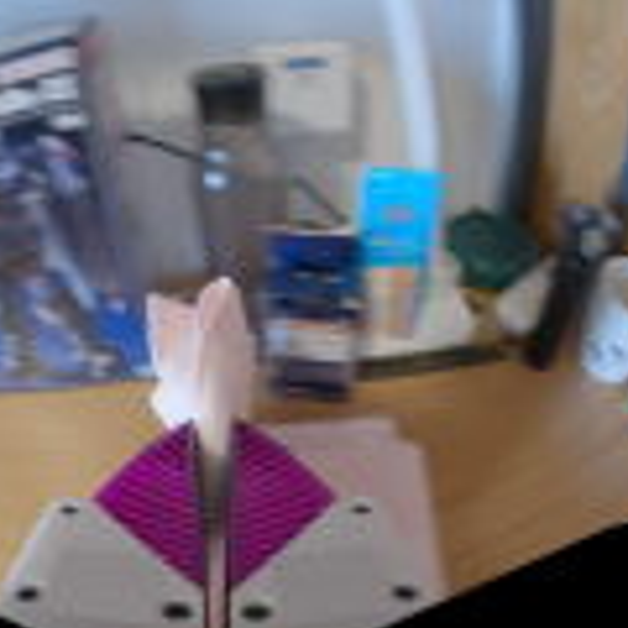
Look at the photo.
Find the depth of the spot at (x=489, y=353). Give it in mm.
431 mm, roughly.

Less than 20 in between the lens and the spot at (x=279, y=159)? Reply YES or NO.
YES.

